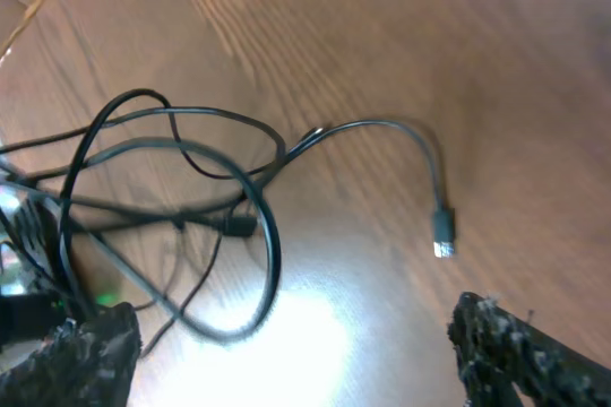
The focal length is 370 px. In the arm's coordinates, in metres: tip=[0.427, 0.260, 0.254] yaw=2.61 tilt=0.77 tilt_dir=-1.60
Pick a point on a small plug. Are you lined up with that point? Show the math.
Small plug: pixel (444, 225)
Going straight down, the gripper lands at: (410, 302)
Gap right in the picture: about 0.033 m
Gap up in the picture: about 0.066 m
Picture right, in the arm's axes = (cos(yaw), sin(yaw)) = (cos(2.61), sin(2.61)) = (-0.862, 0.507)
Picture up, in the arm's axes = (-sin(yaw), cos(yaw)) = (-0.507, -0.862)
Move = gap right * picture right + gap up * picture up = 0.033 * (-0.862, 0.507) + 0.066 * (-0.507, -0.862) = (-0.062, -0.040) m
New position = tip + move = (0.427, 0.260) + (-0.062, -0.040) = (0.365, 0.220) m
Distance to move = sqrt((-0.062)^2 + (-0.040)^2) = 0.074 m
Lined up (within 0.02 m)? 0.074 >= 0.02, so no
